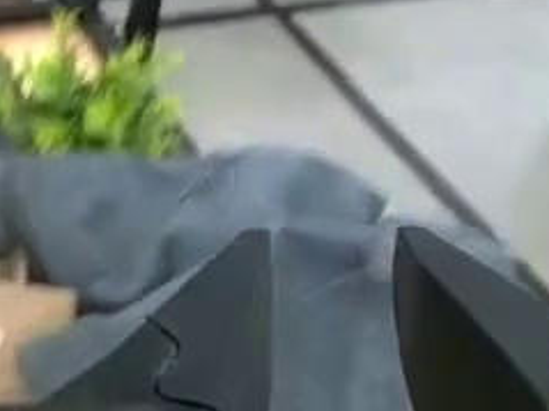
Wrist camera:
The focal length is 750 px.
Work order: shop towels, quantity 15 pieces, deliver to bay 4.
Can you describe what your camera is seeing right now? A rumpled bluish-grey cloth lies across the middle of the view, with two dark gripper fingers in front of it. Bright green leaves show at the upper left, and there is a pale surface with dark lines behind. The picture is rather blurry.
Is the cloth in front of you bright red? No, it's bluish grey.
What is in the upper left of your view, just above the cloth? A leafy green plant, possibly artificial.
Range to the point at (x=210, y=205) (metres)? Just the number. 0.3
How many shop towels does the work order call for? The work order calls for 15 pieces.
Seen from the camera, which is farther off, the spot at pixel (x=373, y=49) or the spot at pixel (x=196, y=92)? spot at pixel (x=373, y=49)
